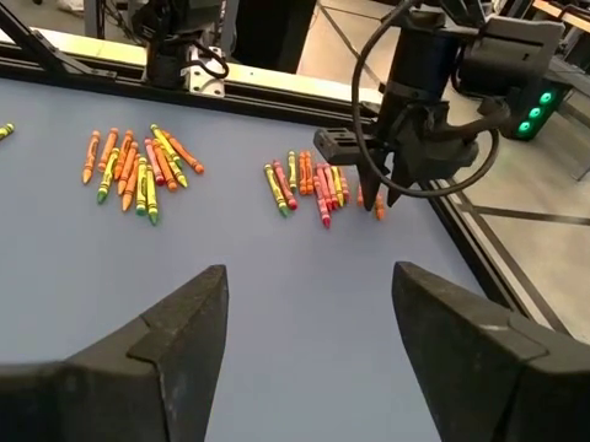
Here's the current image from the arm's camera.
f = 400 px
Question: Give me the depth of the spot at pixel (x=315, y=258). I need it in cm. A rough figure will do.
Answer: 41

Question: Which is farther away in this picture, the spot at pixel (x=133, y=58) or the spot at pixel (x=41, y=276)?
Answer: spot at pixel (x=133, y=58)

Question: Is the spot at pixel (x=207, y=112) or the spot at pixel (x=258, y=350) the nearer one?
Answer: spot at pixel (x=258, y=350)

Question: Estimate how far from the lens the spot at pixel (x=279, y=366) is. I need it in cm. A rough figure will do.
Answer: 31

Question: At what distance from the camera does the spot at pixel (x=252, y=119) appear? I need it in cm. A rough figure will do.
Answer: 59

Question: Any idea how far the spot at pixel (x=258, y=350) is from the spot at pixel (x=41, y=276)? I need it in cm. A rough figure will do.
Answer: 18

